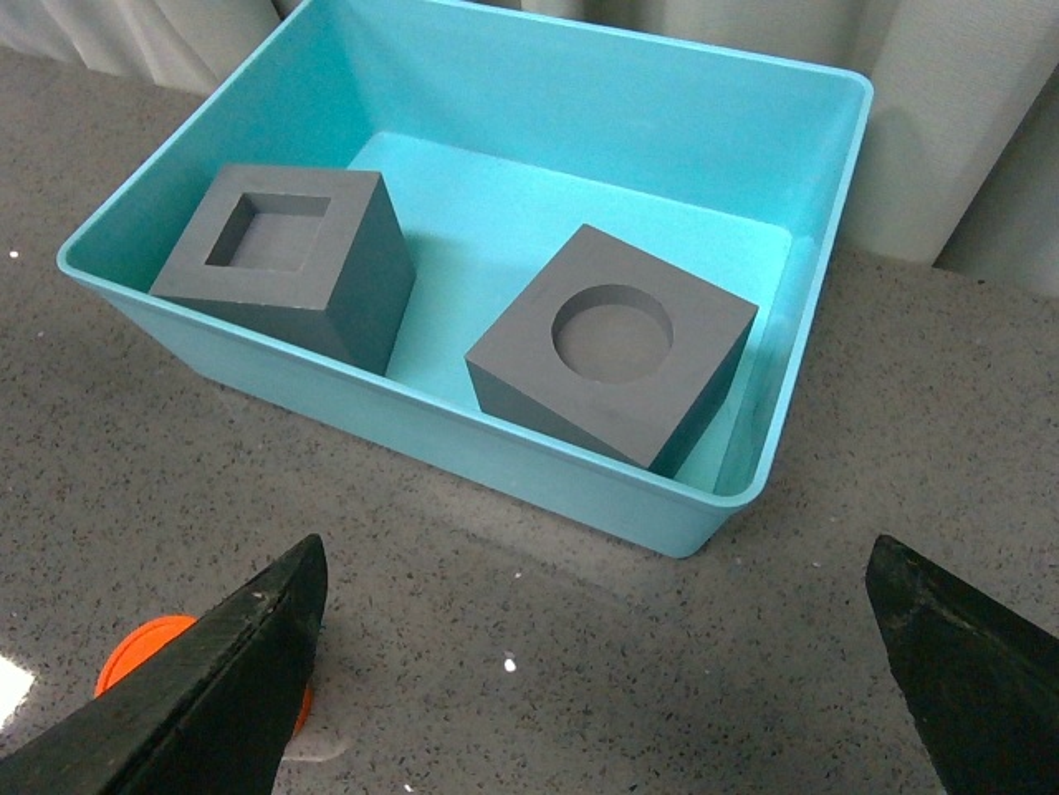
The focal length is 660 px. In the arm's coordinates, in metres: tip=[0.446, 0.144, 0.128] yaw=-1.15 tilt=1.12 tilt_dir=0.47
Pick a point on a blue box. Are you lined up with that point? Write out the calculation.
Blue box: at (513, 128)
Spot straight below the gripper: (594, 742)
Error right in the picture ≈ -0.036 m
Error up in the picture ≈ 0.349 m
Picture right, in the arm's axes = (cos(yaw), sin(yaw)) = (cos(-1.15), sin(-1.15)) = (0.408, -0.913)
Picture up, in the arm's axes = (-sin(yaw), cos(yaw)) = (0.913, 0.408)
Move = error right · picture right + error up · picture up = -0.036 · (0.408, -0.913) + 0.349 · (0.913, 0.408) = (0.304, 0.175) m
Goal = tip + move = (0.446, 0.144) + (0.304, 0.175) = (0.750, 0.319) m
Length of the move = √(0.304² + 0.175²) = 0.351 m
Lined up (within 0.02 m)? 0.351 ≥ 0.02, so no
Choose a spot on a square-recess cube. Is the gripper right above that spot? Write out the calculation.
Square-recess cube: at (292, 255)
Spot straight below the gripper: (594, 742)
Error right in the picture ≈ -0.141 m
Error up in the picture ≈ 0.207 m
Picture right, in the arm's axes = (cos(yaw), sin(yaw)) = (cos(-1.15), sin(-1.15)) = (0.408, -0.913)
Picture up, in the arm's axes = (-sin(yaw), cos(yaw)) = (0.913, 0.408)
Move = error right · picture right + error up · picture up = -0.141 · (0.408, -0.913) + 0.207 · (0.913, 0.408) = (0.131, 0.213) m
Goal = tip + move = (0.446, 0.144) + (0.131, 0.213) = (0.577, 0.357) m
Length of the move = √(0.131² + 0.213²) = 0.250 m
Lined up (within 0.02 m)? 0.250 ≥ 0.02, so no
